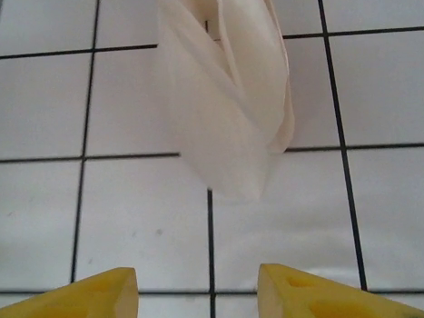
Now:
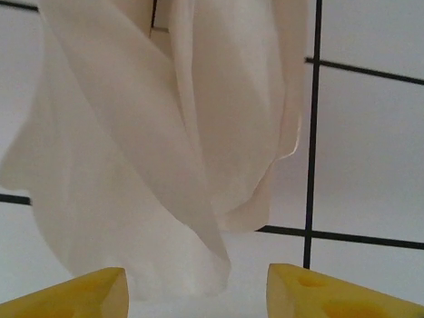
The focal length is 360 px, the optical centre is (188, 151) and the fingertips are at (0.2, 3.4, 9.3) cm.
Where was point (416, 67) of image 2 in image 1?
[407, 19]
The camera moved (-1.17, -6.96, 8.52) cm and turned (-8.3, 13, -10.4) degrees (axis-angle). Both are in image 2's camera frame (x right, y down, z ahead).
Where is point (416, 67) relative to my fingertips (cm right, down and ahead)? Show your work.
Same point in image 1: (407, 19)
Lens distortion: small
Corrected for the turn = (407, 19) rotated by (8.3, -13, 10.4) degrees = (338, 8)
Shift in x = 338 - 416 = -78 px
Pixels from centre = 338 - 188 = 150 px
Depth = (focal length * move right - pixels from centre * move ahead) / shift = (360 * (-1.17) - 150 * 8.52) / (-78) = (-421.2 - 1278) / (-78) = -1699.2 / (-78) = 21.8 cm
Right of the camera ~ 14.0 cm
Down from the camera ~ -5.2 cm
Offset = (right, down, depth) - fingertips = (14.0, -5.2, 21.8) - (0.2, 3.4, 9.3) = (13.8, -8.6, 12.5) cm
If I closed now, would that point be between the fingertips? no
